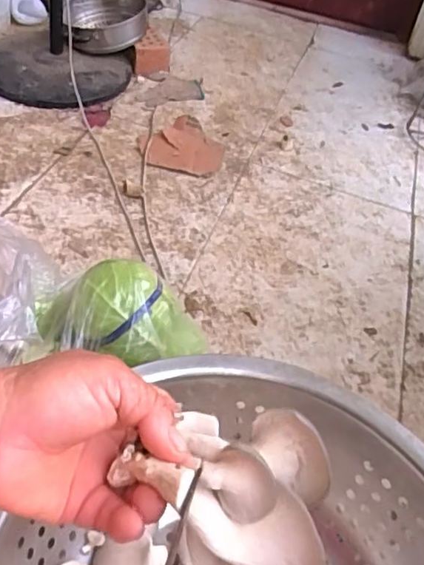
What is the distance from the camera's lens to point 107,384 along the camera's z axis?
0.907 ft

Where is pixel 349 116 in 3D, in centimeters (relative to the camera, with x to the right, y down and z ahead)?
(36.9, -45.0, 145.3)

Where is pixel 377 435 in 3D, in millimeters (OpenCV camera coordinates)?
(131, 119, 476)

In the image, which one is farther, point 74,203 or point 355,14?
point 355,14

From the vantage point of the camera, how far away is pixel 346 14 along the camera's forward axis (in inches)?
71.94

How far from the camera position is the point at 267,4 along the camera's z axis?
6.047 feet

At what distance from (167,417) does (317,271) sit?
0.829 meters

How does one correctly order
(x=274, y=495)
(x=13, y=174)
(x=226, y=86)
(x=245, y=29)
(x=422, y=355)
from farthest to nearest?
(x=245, y=29) > (x=226, y=86) > (x=13, y=174) > (x=422, y=355) > (x=274, y=495)

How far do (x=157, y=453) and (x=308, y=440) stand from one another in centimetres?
7.5

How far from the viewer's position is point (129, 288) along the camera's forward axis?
0.703 meters

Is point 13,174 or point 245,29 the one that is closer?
point 13,174

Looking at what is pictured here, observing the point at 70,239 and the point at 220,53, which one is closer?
the point at 70,239

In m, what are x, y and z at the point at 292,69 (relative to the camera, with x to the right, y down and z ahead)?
(0.243, -0.639, 1.584)

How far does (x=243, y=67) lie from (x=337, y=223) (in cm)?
66.3

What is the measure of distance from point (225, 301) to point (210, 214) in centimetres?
22.5

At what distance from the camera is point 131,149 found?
1.234m

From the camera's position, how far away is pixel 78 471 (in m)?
0.300

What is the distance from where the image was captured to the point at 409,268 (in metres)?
1.118

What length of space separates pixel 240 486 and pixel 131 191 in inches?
36.33

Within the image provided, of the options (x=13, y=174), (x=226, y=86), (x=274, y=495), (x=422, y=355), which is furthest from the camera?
(x=226, y=86)

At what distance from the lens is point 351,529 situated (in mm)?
502

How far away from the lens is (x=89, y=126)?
1252 mm

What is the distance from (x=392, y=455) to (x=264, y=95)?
1205 mm
